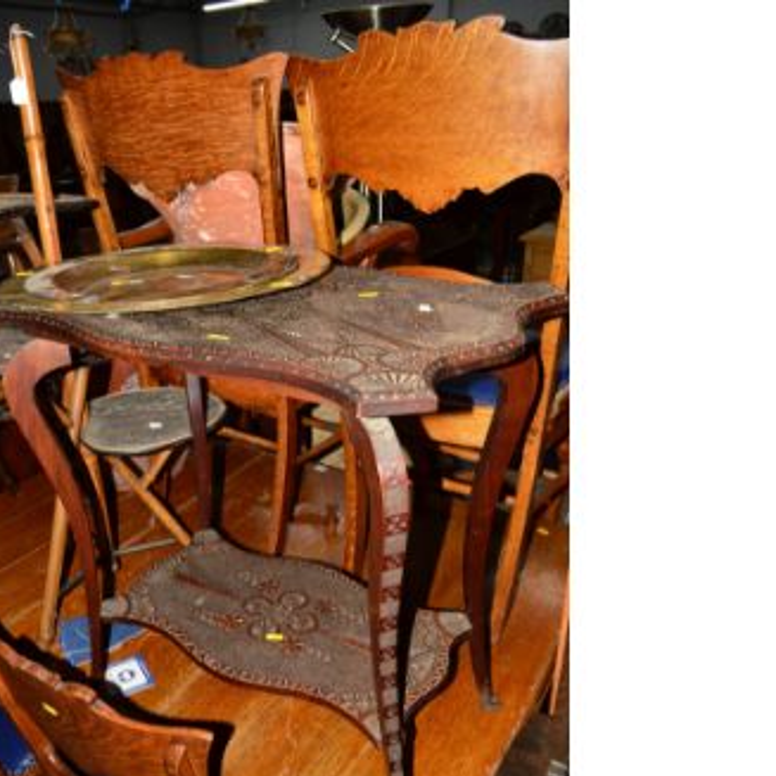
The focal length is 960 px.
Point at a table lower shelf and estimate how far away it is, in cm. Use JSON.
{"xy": [283, 627], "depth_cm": 139.2}
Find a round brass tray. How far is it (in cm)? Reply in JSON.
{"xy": [162, 278], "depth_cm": 121.7}
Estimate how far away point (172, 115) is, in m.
1.455
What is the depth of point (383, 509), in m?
0.945
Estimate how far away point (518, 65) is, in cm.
122.3
